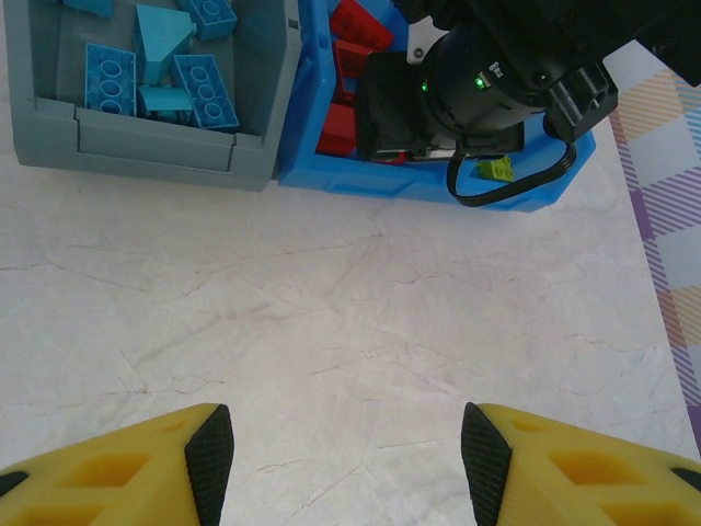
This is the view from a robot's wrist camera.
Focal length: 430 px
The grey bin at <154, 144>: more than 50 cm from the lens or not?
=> nope
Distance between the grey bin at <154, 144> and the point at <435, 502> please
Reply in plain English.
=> Best guess: 34.9 cm.
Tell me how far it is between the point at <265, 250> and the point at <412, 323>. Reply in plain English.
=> 15.1 cm or so.
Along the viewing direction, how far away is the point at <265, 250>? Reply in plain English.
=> The point at <265, 250> sits about 34.7 cm away.
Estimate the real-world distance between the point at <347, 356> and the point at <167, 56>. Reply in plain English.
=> ~26.9 cm
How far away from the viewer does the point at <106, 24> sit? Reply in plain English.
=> It's 33.0 cm away.
